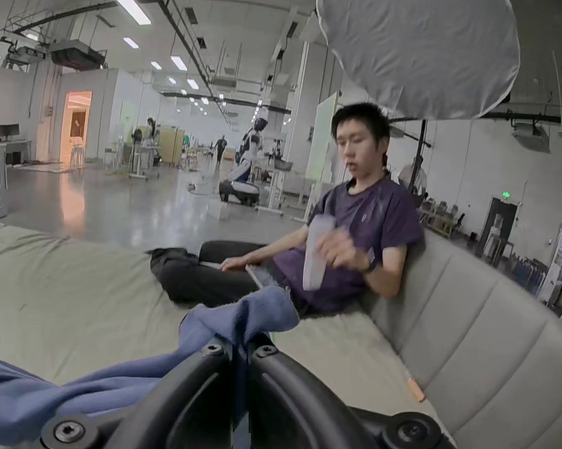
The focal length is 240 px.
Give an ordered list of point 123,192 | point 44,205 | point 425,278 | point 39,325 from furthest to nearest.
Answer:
point 123,192, point 44,205, point 425,278, point 39,325

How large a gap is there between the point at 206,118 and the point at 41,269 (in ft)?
20.044

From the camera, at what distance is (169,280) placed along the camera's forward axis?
62.4 centimetres

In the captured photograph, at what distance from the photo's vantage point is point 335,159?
369.7 cm

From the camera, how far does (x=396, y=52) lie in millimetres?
738

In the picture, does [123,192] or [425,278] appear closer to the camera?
[425,278]

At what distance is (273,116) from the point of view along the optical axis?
5812 millimetres

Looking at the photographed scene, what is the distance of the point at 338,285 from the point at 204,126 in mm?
6149

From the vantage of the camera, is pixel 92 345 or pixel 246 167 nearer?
pixel 92 345

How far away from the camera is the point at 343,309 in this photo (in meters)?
0.814

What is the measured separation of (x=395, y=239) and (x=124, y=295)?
0.838m

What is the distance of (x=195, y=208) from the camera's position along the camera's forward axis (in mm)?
3443

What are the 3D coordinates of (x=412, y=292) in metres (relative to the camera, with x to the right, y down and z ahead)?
(0.399, 0.195, 0.639)

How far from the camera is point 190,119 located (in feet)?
18.507

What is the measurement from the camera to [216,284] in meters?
0.660

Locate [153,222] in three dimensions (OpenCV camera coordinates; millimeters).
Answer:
(-1499, -29, 2564)

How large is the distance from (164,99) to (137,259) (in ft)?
20.325

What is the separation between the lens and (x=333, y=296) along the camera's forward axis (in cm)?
74.3

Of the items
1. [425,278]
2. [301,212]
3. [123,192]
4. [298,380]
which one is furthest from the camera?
[301,212]

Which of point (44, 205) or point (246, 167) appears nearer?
point (44, 205)

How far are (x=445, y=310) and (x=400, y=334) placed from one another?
175 mm

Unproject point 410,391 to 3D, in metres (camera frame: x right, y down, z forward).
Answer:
(0.369, 0.436, 0.485)

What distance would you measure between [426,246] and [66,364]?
0.973m
